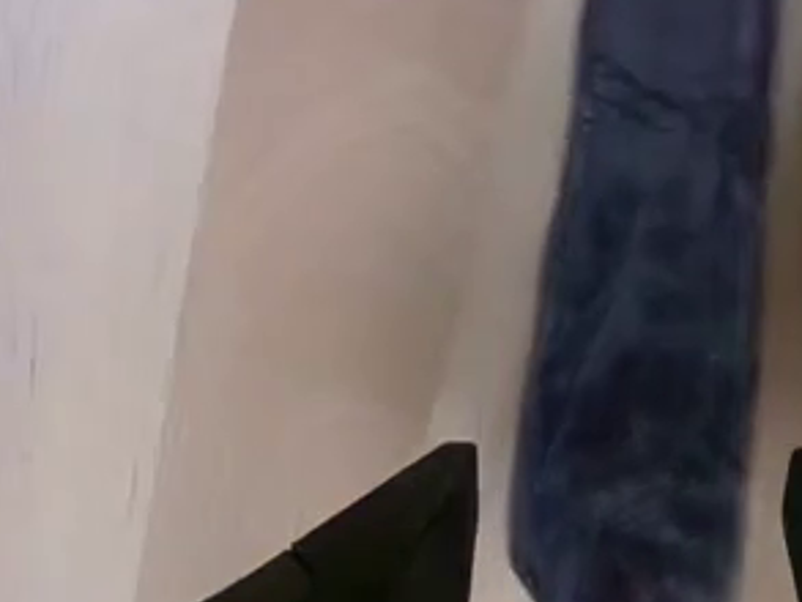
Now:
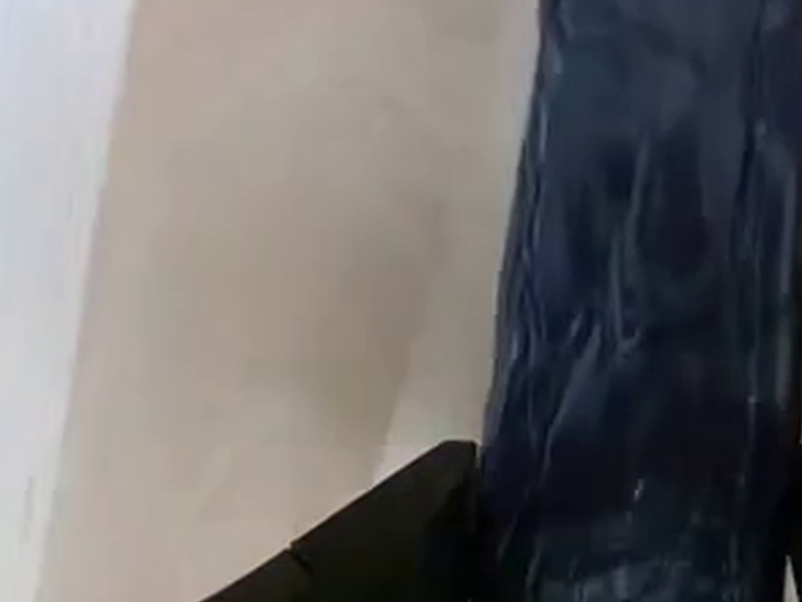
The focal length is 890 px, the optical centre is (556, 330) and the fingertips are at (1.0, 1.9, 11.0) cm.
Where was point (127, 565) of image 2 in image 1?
[217, 531]
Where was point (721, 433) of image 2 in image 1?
[696, 381]
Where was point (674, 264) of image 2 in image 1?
[668, 259]
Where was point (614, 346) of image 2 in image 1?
[624, 319]
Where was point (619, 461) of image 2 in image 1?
[624, 403]
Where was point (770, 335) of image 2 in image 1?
[734, 311]
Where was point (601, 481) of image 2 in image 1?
[610, 419]
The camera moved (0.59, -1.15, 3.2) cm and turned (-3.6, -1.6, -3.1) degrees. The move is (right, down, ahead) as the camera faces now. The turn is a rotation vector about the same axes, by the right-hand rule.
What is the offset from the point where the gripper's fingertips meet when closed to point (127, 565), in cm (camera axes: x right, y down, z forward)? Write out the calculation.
In image 1: (217, 531)
Lens distortion: small
Without the rotation = (217, 531) rotated by (3.6, 1.6, 3.1) degrees = (240, 454)
Shift in x = 240 - 127 = 113 px
Pixels from centre = 240 - 556 = -316 px
Depth = (focal length * move right - pixels from centre * move ahead) / shift = (890 * 0.59 - (-316) * 3.2) / 113 = (525.1 - (-1011.2)) / 113 = 1536.3 / 113 = 13.6 cm
Right of the camera = (x - centre x) * depth / focal length = (127 - 556) * 13.6 / 890 = -6.6 cm
Down from the camera = (y - centre y) * depth / focal length = (565 - 330) * 13.6 / 890 = 3.6 cm
Offset = (right, down, depth) - fingertips = (-6.6, 3.6, 13.6) - (1.0, 1.9, 11.0) = (-7.6, 1.7, 2.6) cm
Would closing now pinch that exact spot? no
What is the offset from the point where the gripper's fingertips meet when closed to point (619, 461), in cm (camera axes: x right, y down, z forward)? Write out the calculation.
In image 1: (624, 403)
Lens distortion: small
Without the rotation = (624, 403) rotated by (3.6, 1.6, 3.1) degrees = (646, 351)
Shift in y = 351 - 461 = -110 px
Pixels from centre = 351 - 330 = 21 px
Depth = (focal length * move down - pixels from centre * move ahead) / shift = (890 * (-1.15) - 21 * 3.2) / (-110) = (-1023.5 - 67.2) / (-110) = -1090.7 / (-110) = 9.9 cm
Right of the camera = (x - centre x) * depth / focal length = (619 - 556) * 9.9 / 890 = 0.7 cm
Down from the camera = (y - centre y) * depth / focal length = (461 - 330) * 9.9 / 890 = 1.5 cm
Offset = (right, down, depth) - fingertips = (0.7, 1.5, 9.9) - (1.0, 1.9, 11.0) = (-0.3, -0.4, -1.1) cm
Would closing now pinch that exact spot? yes
